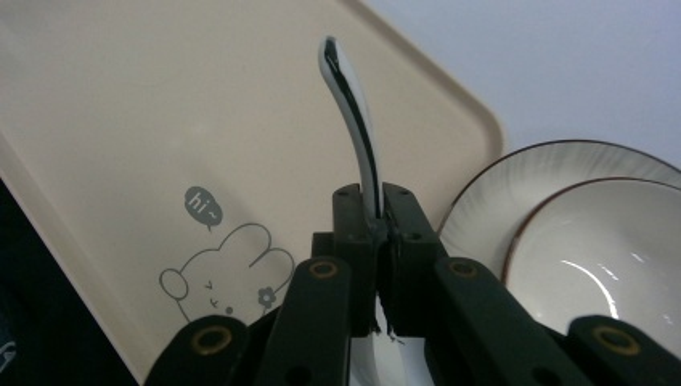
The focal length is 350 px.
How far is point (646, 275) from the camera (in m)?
0.174
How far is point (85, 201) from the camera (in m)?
0.231
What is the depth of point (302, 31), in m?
0.261
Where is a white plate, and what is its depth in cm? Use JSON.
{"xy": [595, 258], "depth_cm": 18.4}
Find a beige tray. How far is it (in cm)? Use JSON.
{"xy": [166, 98], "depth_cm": 25.0}
